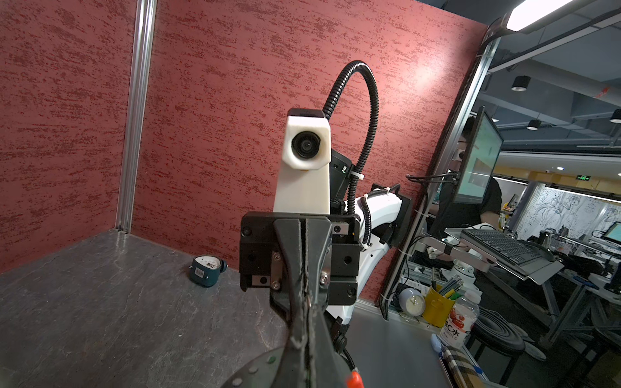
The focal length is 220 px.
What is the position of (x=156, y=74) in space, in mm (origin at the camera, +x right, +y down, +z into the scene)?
(-509, -369, 730)

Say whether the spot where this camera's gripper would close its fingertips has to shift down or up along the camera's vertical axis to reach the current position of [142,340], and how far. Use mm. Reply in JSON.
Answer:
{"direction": "down", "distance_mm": 246}

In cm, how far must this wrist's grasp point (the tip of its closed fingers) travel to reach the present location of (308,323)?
1.4

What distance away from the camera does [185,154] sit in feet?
2.55

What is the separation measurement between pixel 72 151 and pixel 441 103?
109.1 cm

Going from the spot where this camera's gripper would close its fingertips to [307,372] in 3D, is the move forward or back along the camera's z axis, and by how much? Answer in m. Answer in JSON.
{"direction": "back", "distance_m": 0.027}

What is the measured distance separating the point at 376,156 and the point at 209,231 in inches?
26.20

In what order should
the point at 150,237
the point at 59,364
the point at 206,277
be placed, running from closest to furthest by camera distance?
the point at 59,364, the point at 206,277, the point at 150,237

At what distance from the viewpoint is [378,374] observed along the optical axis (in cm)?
56.5

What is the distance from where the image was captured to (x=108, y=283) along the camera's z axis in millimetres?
568

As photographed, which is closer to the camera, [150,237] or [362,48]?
[362,48]

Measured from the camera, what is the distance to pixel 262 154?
76.1 centimetres

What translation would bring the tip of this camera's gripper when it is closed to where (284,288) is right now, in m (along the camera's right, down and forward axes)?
(-0.017, 0.016, 0.068)

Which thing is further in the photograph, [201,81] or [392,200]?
[201,81]

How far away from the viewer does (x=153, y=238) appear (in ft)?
2.80

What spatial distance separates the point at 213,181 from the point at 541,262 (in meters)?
1.02

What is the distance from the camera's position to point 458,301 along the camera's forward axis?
0.72 meters

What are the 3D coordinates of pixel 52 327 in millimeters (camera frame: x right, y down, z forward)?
(-516, 253, 439)

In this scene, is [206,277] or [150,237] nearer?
[206,277]

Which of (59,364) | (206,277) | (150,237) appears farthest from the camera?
(150,237)

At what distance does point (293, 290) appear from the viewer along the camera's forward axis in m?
0.12

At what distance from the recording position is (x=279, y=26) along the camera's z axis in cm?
68.0

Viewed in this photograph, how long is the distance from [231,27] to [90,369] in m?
0.85

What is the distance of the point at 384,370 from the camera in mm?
584

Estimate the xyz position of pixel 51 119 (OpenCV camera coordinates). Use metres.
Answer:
(-0.625, -0.168, 0.531)

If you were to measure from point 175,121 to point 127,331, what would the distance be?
1.937 feet

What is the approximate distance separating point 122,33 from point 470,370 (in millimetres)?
1344
